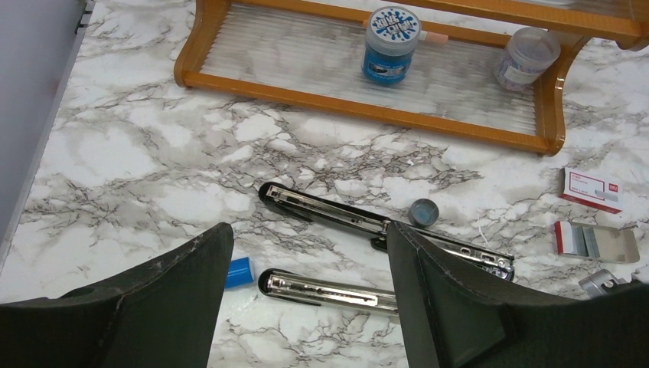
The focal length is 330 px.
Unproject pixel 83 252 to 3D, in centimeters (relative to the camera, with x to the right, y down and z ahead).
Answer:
(-27.0, 7.1, 36.2)

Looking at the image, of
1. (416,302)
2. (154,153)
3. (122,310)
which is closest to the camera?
(122,310)

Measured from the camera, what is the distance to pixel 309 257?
1.202 feet

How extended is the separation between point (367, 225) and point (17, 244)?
38.7cm

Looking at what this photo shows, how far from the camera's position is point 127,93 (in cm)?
44.7

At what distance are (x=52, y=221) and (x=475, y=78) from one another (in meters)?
0.568

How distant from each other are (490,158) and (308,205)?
0.799 feet

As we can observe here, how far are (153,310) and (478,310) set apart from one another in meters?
0.072

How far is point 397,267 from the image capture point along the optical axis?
130 millimetres

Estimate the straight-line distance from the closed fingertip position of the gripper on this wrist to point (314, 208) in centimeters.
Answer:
21.3

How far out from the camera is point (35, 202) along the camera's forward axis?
0.384 m

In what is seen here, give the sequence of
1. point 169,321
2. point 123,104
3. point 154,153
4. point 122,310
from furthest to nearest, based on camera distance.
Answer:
point 123,104 > point 154,153 > point 169,321 > point 122,310

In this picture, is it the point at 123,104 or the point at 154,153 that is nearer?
the point at 154,153

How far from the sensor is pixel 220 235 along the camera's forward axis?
12.8 centimetres

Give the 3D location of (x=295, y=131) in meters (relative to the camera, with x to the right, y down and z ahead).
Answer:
(-0.042, -0.073, 0.430)

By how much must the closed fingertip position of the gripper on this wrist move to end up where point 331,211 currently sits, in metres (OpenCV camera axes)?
(0.012, 0.007, 0.213)

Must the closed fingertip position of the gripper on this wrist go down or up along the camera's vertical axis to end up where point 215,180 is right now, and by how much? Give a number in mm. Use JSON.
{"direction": "up", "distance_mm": 28}

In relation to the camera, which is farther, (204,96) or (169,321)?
(204,96)

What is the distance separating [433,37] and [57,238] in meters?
0.544

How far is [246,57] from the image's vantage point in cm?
47.6

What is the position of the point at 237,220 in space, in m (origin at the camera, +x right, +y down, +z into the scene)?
(-0.103, 0.037, 0.381)

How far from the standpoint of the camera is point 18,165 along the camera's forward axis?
16.46 inches

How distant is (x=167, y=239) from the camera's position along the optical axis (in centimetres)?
37.0

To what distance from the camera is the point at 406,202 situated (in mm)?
396

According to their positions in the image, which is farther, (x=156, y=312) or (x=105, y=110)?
(x=105, y=110)

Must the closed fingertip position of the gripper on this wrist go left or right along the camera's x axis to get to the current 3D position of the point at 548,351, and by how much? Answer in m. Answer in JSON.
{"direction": "right", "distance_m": 0.041}

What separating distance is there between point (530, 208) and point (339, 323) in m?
0.266
